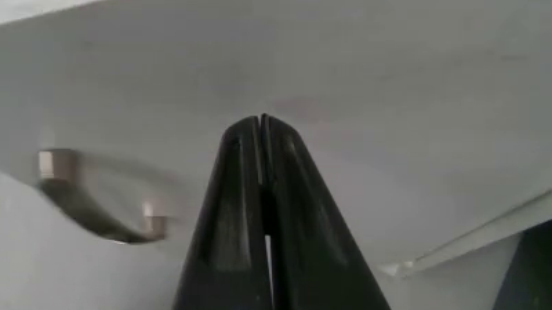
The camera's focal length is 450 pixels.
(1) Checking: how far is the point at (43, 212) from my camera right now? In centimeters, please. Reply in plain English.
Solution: From the viewpoint of this photo, the point at (43, 212) is 98.4 cm away.
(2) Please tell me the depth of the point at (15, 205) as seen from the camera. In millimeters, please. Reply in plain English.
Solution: The distance between the lens and the point at (15, 205) is 997 mm.
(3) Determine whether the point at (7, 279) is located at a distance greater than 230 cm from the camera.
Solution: no
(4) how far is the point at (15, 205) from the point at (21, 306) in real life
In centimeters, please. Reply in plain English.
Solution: The distance from the point at (21, 306) to the point at (15, 205) is 22.8 cm.
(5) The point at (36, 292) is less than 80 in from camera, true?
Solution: yes
